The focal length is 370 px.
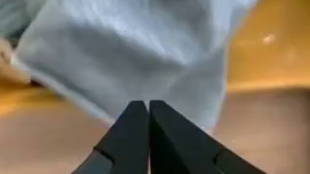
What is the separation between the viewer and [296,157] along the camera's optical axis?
241 mm

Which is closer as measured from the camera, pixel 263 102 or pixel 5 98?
pixel 5 98

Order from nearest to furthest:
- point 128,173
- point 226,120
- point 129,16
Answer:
1. point 128,173
2. point 129,16
3. point 226,120

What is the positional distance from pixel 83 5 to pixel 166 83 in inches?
1.69

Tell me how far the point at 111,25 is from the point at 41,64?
28 mm

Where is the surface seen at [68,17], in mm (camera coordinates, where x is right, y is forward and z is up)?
(-29, 118, 23)

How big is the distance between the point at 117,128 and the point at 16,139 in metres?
0.14

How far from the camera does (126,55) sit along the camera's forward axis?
0.13 meters

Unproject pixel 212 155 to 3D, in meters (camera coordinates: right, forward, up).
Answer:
(0.011, 0.074, -0.013)

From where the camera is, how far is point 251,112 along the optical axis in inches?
8.98

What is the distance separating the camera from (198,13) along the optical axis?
5.12 inches

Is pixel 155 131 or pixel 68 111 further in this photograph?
pixel 68 111

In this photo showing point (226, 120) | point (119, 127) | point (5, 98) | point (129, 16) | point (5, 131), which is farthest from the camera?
point (226, 120)

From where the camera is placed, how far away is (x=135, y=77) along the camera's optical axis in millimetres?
136

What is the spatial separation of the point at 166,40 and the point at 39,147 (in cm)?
11.3

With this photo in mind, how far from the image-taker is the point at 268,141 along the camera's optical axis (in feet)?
0.77

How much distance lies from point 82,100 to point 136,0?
0.04 m

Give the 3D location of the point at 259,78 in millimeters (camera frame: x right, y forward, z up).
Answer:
(45, 167, 4)

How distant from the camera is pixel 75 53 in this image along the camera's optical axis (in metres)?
0.13

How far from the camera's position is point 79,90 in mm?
133

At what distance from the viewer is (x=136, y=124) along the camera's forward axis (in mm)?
89

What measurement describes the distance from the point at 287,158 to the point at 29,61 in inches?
6.96

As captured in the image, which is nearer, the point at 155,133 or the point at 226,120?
the point at 155,133
